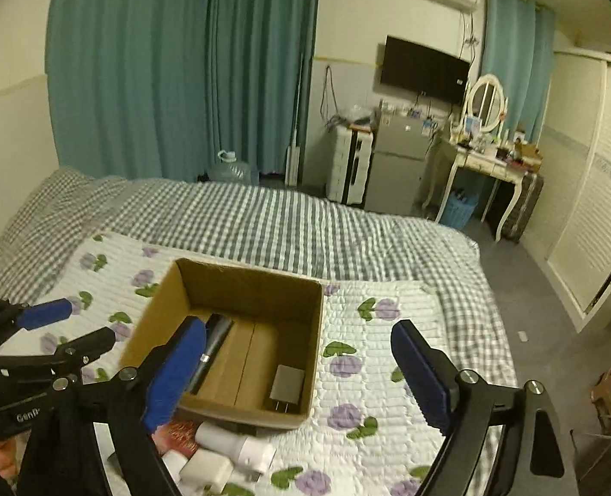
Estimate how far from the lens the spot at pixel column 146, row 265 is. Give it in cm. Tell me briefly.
Looks like 46.2 cm.

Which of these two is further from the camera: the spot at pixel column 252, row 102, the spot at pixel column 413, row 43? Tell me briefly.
I think the spot at pixel column 252, row 102.

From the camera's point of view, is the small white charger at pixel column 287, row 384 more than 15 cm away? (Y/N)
Y

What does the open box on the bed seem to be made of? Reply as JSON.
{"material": "cardboard"}

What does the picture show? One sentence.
Black gripper arms with blue pads reach over a bed where an open box holds a dark cylindrical item and a pale block with prongs, with a bedroom behind.

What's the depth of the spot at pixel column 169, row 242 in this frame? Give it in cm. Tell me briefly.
About 51.3 cm.

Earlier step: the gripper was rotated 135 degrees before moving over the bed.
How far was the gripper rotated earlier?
135 degrees

